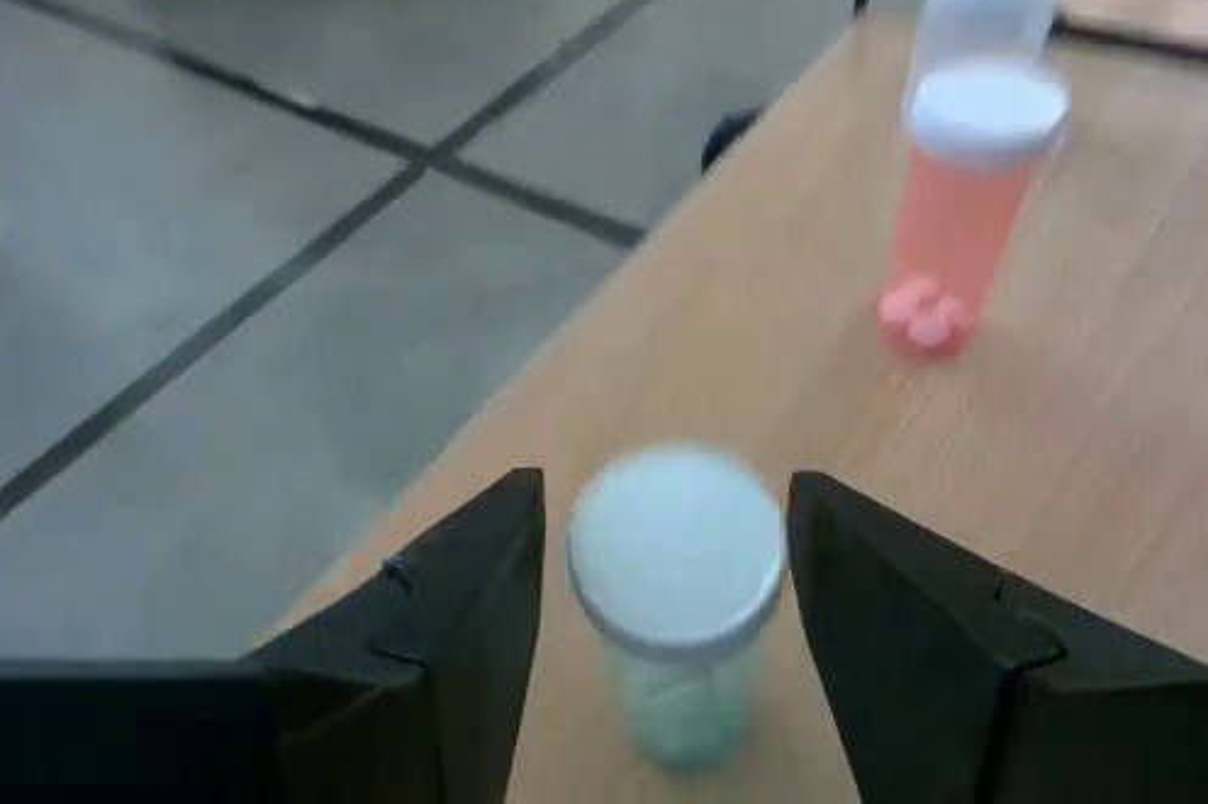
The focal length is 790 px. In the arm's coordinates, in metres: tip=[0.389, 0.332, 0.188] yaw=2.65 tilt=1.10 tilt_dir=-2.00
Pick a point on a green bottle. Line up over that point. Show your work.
Green bottle: pixel (675, 603)
Going straight down, the gripper lands at: (682, 510)
Error right in the picture ≈ -0.001 m
Error up in the picture ≈ -0.019 m
Picture right, in the arm's axes = (cos(yaw), sin(yaw)) = (cos(2.65), sin(2.65)) = (-0.882, 0.472)
Picture up, in the arm's axes = (-sin(yaw), cos(yaw)) = (-0.472, -0.882)
Move = error right · picture right + error up · picture up = -0.001 · (-0.882, 0.472) + (-0.019) · (-0.472, -0.882) = (0.010, 0.016) m
Target = tip + move = (0.389, 0.332) + (0.010, 0.016) = (0.399, 0.348) m
Distance to move = √(0.010² + 0.016²) = 0.019 m
Lined up to begin with (within 0.02 m)? 0.019 < 0.02, so yes
